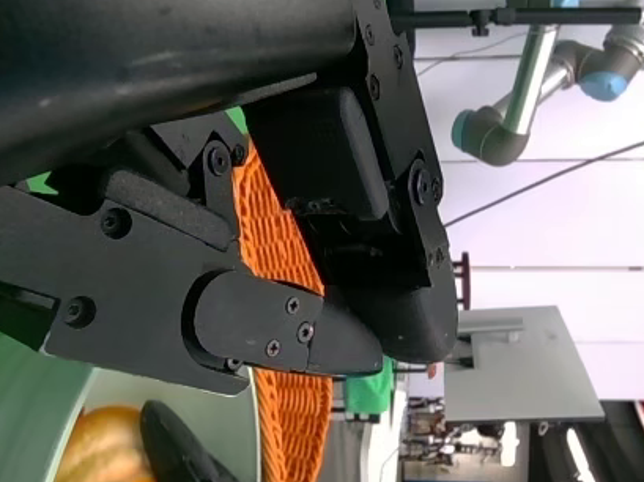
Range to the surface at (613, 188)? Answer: 2.13 m.
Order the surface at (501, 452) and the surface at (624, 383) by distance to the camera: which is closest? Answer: The surface at (624, 383).
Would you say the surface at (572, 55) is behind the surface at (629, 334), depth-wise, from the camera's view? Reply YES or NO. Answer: NO.
